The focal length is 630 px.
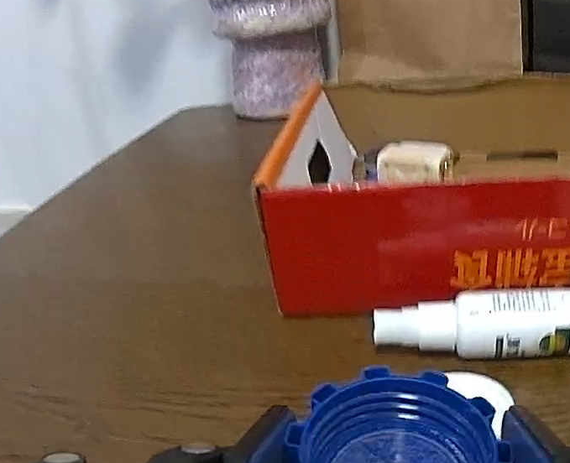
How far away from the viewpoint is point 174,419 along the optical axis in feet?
0.832

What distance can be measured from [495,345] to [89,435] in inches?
6.95

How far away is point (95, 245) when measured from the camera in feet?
1.413

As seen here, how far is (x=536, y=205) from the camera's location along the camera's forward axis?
10.20 inches

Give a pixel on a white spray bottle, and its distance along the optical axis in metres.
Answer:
(489, 324), 0.242 metres

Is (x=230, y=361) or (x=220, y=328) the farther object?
(x=220, y=328)

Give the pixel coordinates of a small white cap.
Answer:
(485, 388)

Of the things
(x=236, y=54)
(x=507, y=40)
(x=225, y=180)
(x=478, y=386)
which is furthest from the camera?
(x=236, y=54)

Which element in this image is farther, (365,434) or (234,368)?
(234,368)

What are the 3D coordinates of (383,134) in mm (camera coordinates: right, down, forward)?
(76, -77, 485)

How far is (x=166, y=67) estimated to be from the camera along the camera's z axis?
2.682 feet

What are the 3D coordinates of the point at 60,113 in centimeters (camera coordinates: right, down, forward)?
(-34.6, -17.9, 90.2)

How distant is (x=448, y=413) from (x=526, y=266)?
157mm

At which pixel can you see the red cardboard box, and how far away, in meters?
(561,252), 0.267 meters

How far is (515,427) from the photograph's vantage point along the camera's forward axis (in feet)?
0.404

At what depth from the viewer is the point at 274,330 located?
303mm

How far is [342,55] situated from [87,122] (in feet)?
1.362

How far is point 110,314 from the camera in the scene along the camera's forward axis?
34.1cm

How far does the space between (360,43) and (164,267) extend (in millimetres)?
398

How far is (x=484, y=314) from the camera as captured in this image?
0.244 meters
